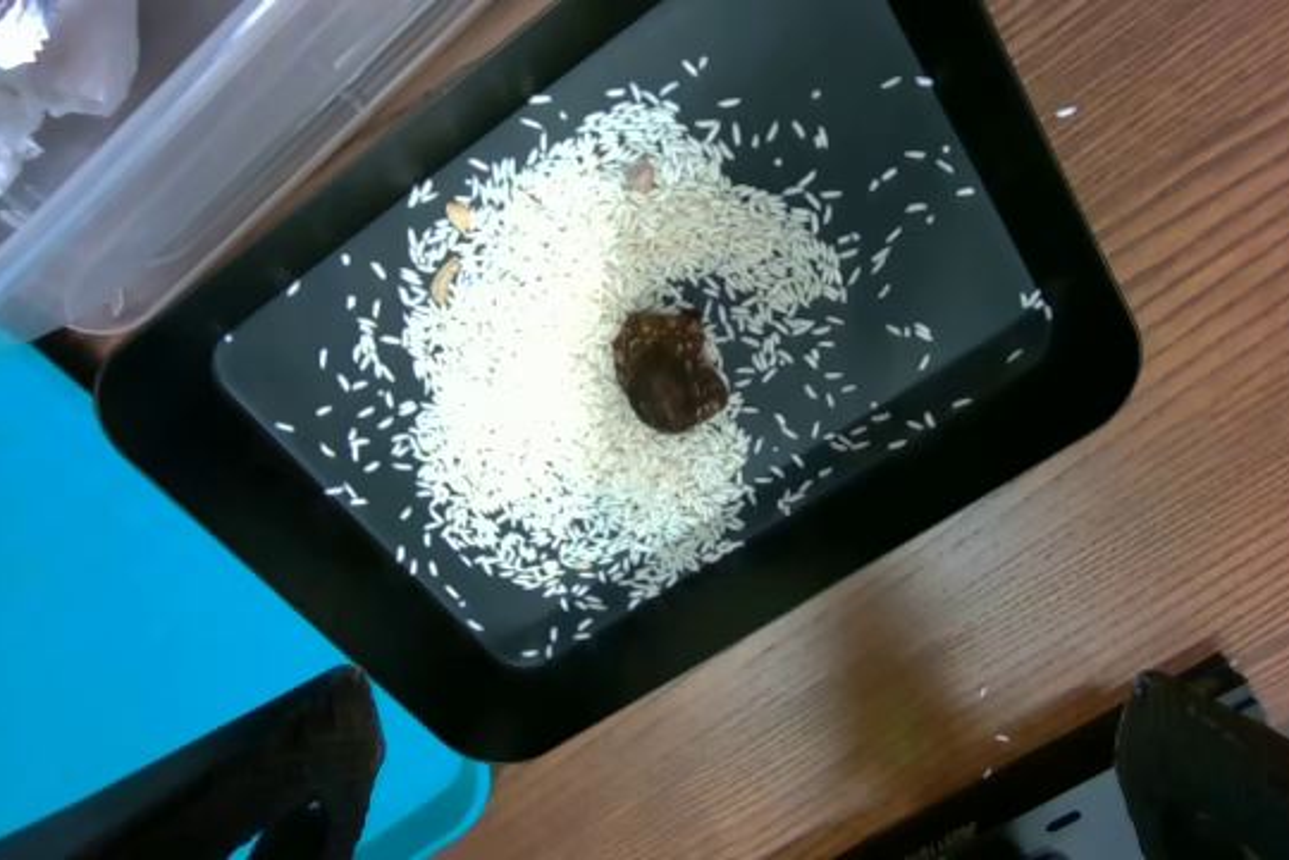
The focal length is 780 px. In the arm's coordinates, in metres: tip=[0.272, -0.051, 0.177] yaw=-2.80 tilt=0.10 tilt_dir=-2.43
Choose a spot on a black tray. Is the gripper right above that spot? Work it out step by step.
Black tray: pixel (192, 390)
Going straight down, the gripper lands at: (699, 325)
Offset right in the image ≈ -0.166 m
Offset up in the image ≈ -0.017 m
Image right, in the arm's axes = (cos(yaw), sin(yaw)) = (cos(-2.80), sin(-2.80)) = (-0.942, -0.335)
Image up, in the arm's axes = (-sin(yaw), cos(yaw)) = (0.335, -0.942)
Move = offset right × image right + offset up × image up = -0.166 × (-0.942, -0.335) + (-0.017) × (0.335, -0.942) = (0.151, 0.072) m
Goal = tip + move = (0.272, -0.051) + (0.151, 0.072) = (0.423, 0.021) m
Distance to move = √(0.151² + 0.072²) = 0.167 m
Lined up (within 0.02 m)? 0.167 ≥ 0.02, so no
